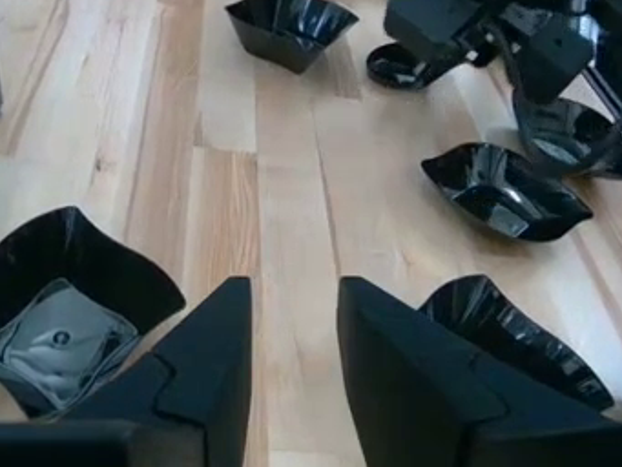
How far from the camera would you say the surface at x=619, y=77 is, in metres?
Around 0.714m
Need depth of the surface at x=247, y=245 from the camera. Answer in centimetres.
Around 33.9cm
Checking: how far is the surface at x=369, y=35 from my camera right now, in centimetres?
Around 53.8cm
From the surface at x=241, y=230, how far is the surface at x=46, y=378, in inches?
Around 5.4in
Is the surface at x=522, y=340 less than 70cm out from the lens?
Yes
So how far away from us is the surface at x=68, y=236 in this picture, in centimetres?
Around 27.9cm
